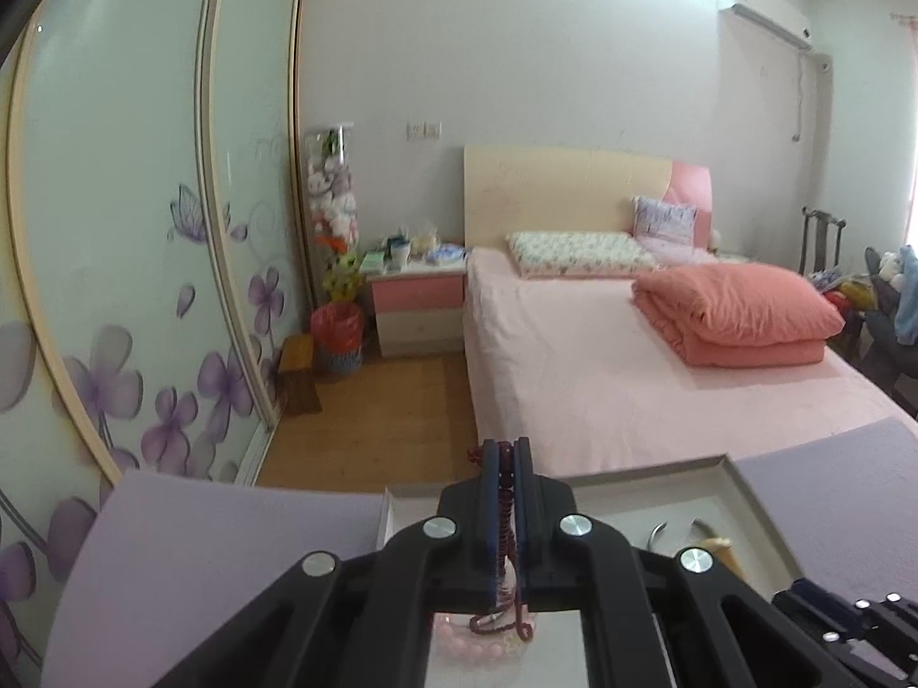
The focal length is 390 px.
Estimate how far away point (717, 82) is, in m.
1.717
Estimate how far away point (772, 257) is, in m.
2.381
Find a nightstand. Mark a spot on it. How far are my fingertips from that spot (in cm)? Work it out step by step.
Where the fingertips would meet: at (505, 457), depth ≈ 13.1 cm
Nightstand: at (417, 304), depth ≈ 180.2 cm
Ahead = object depth - fingertip depth = 180.2 - 13.1 = 167.1 cm
Right of the fingertips ≈ -42.0 cm
Down from the fingertips ≈ -28.1 cm
Distance = sqrt(ahead^2 + right^2 + down^2) = sqrt(167.1^2 + (-42.0)^2 + (-28.1)^2) = 174.6 cm
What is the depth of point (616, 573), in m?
0.062
